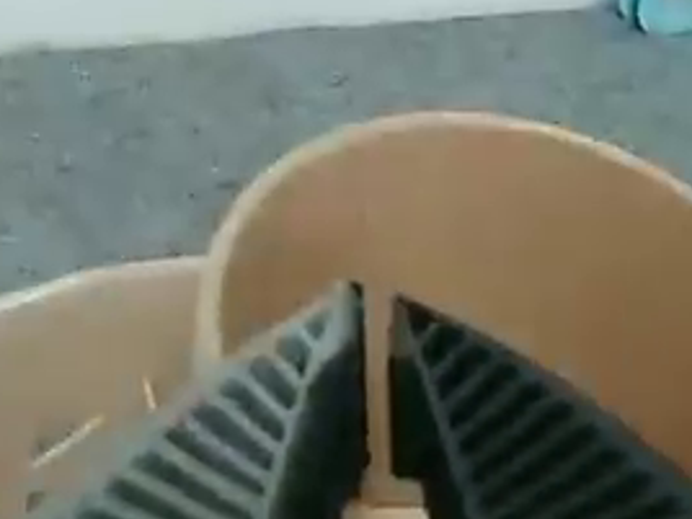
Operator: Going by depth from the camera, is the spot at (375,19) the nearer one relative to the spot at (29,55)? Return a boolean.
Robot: false
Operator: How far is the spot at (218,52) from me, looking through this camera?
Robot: 48.9 cm
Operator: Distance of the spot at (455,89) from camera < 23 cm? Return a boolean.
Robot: false
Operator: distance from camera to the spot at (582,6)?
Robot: 62.3 cm
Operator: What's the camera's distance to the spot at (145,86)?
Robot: 46.2 cm
